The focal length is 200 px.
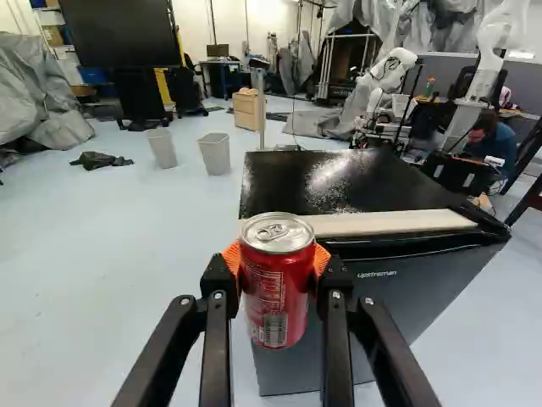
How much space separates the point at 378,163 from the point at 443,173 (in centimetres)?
97.5

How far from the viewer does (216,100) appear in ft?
19.824

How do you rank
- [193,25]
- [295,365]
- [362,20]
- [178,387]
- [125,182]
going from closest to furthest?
[295,365]
[178,387]
[125,182]
[362,20]
[193,25]

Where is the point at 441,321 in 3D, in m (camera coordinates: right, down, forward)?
(0.811, 0.547, 1.002)

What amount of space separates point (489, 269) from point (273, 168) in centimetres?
160.3

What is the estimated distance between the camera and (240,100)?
337.7 centimetres

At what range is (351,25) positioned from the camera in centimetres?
399.2

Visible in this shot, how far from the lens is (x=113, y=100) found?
459.0 centimetres

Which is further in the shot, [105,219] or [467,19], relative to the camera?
[467,19]

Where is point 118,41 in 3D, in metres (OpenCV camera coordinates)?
(-2.268, -2.408, 2.758)

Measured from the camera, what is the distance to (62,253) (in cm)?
130.3

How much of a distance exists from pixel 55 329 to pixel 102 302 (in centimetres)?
20.2

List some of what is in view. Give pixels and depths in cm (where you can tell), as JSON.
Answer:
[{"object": "small black fridge", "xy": [399, 292], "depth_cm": 39.5}, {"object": "red can", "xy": [275, 292]}, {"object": "large dark screen", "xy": [118, 34], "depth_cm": 271.8}]

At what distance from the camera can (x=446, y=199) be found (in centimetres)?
42.8

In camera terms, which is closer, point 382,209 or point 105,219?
point 382,209

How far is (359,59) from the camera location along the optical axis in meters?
4.340

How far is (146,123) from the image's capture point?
11.862ft

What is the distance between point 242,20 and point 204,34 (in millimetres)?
1368
